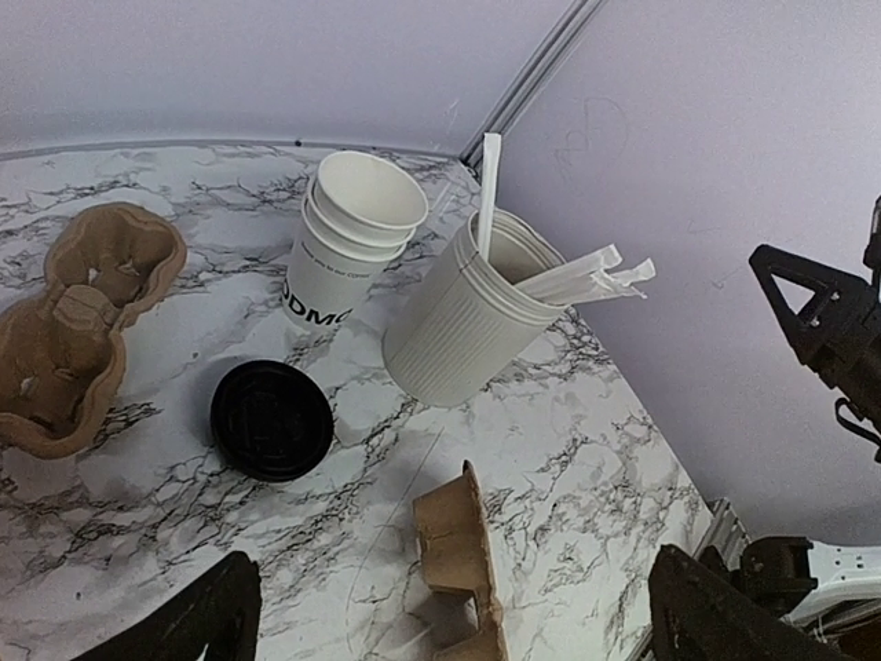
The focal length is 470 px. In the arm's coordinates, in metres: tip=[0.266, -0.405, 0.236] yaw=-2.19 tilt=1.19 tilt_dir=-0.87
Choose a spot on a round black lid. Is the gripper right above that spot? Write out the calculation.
Round black lid: at (270, 412)
Going straight down, the gripper lands at: (265, 621)
Error right in the picture ≈ -0.022 m
Error up in the picture ≈ 0.148 m
Picture right, in the arm's axes = (cos(yaw), sin(yaw)) = (cos(-2.19), sin(-2.19)) = (-0.580, -0.814)
Picture up, in the arm's axes = (-sin(yaw), cos(yaw)) = (0.814, -0.580)
Move = error right * picture right + error up * picture up = -0.022 * (-0.580, -0.814) + 0.148 * (0.814, -0.580) = (0.133, -0.068) m
Goal = tip + move = (0.266, -0.405) + (0.133, -0.068) = (0.399, -0.473) m
Length of the move = sqrt(0.133^2 + (-0.068)^2) = 0.149 m
Lined up (within 0.02 m)? 0.149 >= 0.02, so no
